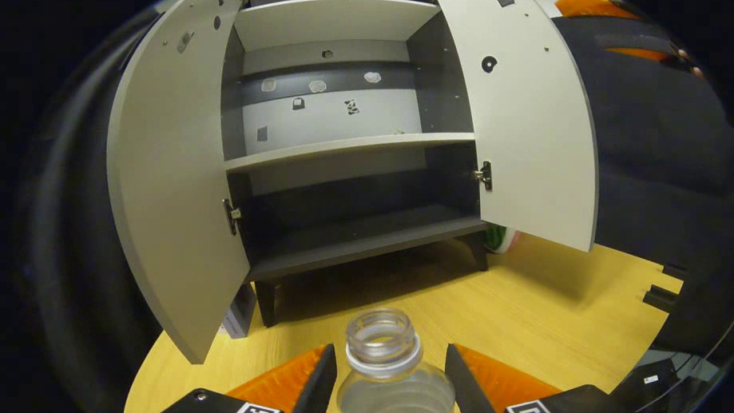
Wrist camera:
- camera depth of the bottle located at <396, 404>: 3.4 inches
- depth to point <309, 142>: 24.6 inches
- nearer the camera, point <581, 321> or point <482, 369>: point <482, 369>
